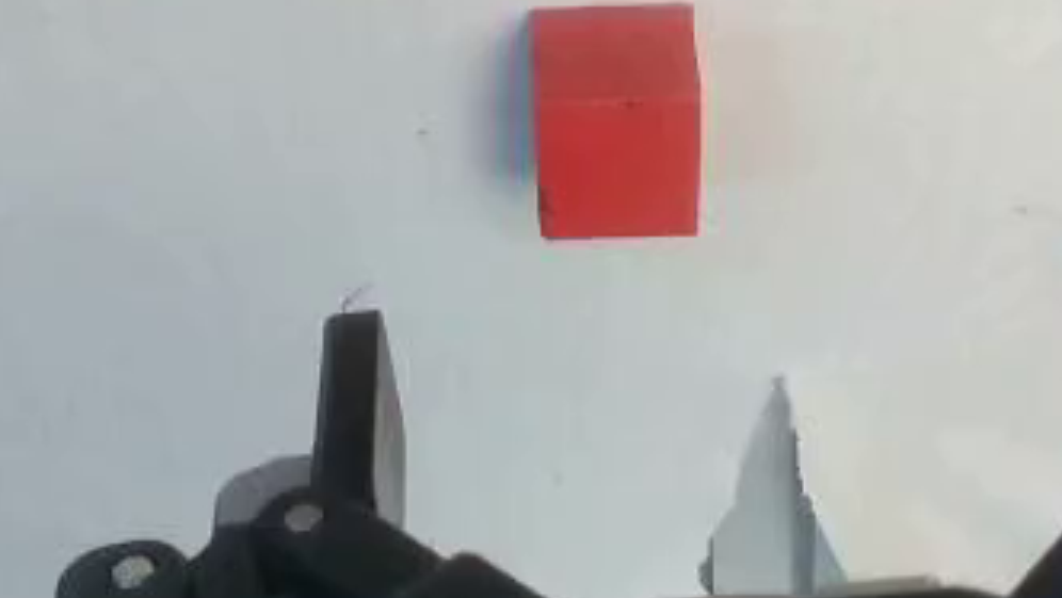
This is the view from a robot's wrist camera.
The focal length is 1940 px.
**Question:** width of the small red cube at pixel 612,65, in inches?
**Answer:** 1.8

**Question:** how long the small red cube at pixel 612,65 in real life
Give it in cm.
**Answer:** 6.6

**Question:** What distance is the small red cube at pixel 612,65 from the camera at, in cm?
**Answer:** 56.5

